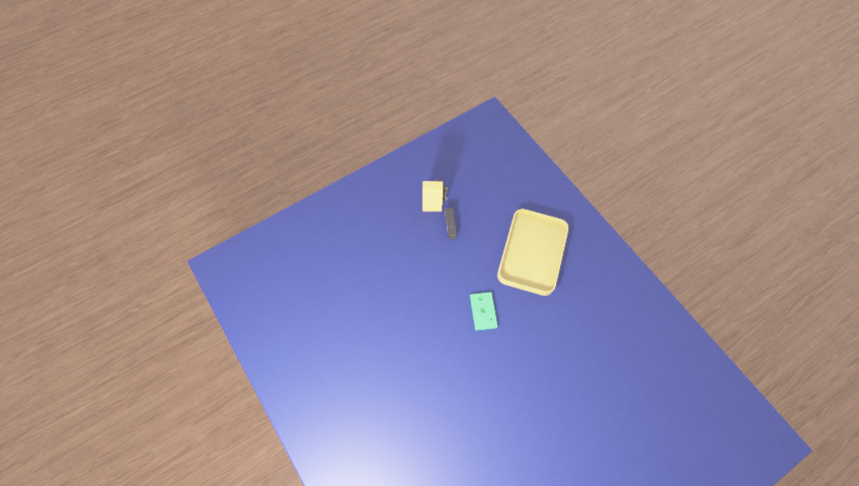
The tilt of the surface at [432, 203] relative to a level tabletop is 90 deg.
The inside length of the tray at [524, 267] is 17 cm.
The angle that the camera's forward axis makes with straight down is 25 deg.
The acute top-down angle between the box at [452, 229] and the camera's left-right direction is 84 deg.
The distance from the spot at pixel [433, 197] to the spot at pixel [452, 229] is 8 cm.
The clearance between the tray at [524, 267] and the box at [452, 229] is 11 cm.
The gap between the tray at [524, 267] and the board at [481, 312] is 3 cm.
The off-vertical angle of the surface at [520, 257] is 90 deg.
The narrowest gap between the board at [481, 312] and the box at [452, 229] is 13 cm.
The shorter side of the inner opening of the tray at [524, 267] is 12 cm.
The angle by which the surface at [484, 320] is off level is 0 deg.
